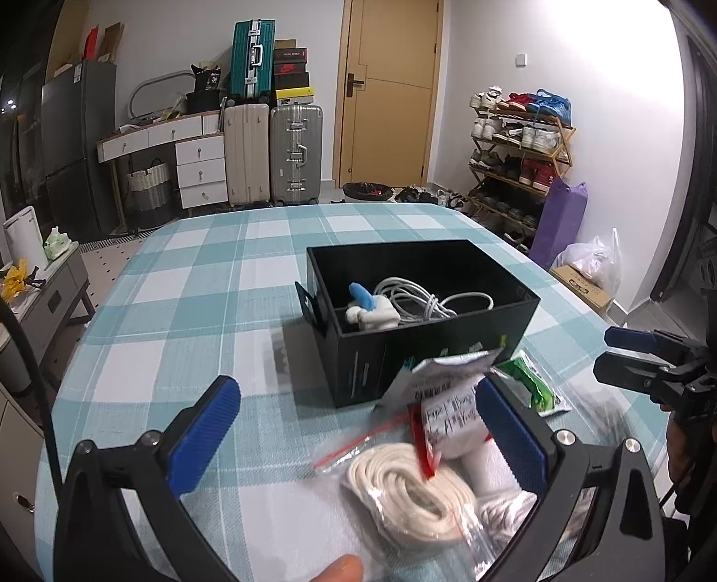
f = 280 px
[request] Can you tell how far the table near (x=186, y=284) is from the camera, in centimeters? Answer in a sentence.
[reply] In camera coordinates, the table near (x=186, y=284) has a depth of 30.9 centimeters.
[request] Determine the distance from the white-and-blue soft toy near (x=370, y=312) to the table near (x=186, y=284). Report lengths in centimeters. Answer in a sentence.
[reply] The distance of the white-and-blue soft toy near (x=370, y=312) from the table near (x=186, y=284) is about 23.8 centimeters.
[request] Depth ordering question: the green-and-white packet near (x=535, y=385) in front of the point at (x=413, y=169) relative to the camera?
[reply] Yes.
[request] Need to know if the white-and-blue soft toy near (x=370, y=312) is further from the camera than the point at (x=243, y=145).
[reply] No.
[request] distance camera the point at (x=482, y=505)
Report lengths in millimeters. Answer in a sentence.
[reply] The point at (x=482, y=505) is at a depth of 118 millimeters.
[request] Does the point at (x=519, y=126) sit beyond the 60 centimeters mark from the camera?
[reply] Yes.
